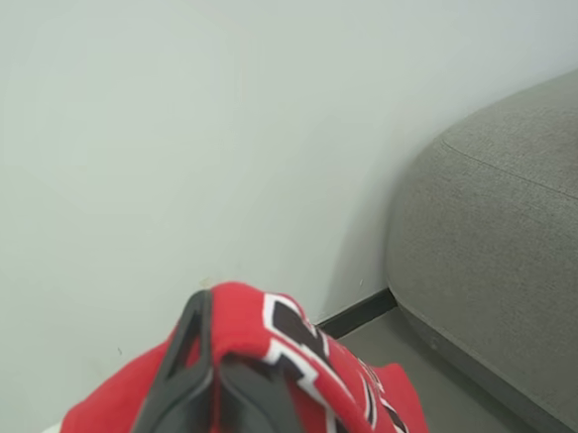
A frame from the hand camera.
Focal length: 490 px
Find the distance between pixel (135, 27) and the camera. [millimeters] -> 383
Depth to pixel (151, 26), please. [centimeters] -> 39.1
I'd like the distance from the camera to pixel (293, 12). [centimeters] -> 46.3
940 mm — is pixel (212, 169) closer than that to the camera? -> Yes
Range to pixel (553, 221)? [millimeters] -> 464
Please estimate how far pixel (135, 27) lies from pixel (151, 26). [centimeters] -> 1.4
